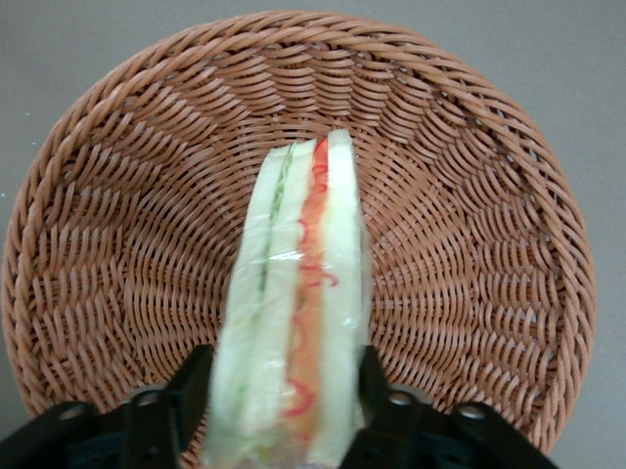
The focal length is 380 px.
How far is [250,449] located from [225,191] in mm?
140

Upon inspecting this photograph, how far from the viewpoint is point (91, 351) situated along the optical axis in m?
0.22

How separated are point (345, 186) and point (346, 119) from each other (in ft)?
0.23

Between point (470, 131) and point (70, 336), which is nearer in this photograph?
point (470, 131)

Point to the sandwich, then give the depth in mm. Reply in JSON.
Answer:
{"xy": [294, 304], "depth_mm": 141}

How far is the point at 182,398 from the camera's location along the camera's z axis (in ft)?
0.40

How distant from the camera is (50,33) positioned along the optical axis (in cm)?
22.2

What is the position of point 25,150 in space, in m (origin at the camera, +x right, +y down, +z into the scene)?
(-0.178, -0.054, 0.231)

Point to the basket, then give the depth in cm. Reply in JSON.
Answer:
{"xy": [469, 235], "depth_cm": 22.0}

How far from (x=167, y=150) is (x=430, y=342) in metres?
0.19

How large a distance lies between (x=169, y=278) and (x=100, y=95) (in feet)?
0.35

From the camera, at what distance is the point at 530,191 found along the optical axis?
17.8 cm

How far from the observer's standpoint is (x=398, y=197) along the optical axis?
0.22m

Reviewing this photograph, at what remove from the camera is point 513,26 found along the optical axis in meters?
0.22

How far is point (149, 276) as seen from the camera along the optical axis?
23.0cm

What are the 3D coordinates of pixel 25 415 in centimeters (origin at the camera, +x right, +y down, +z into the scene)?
(-19.6, 11.9, 25.6)

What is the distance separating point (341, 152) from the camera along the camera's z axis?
177 millimetres

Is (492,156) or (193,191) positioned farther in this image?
(193,191)

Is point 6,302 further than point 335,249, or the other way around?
point 6,302
